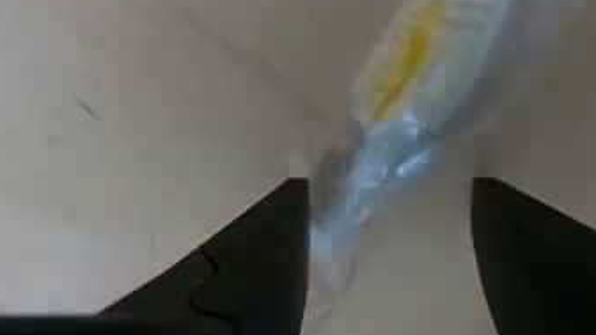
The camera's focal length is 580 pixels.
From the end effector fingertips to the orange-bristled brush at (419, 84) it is 2 centimeters.
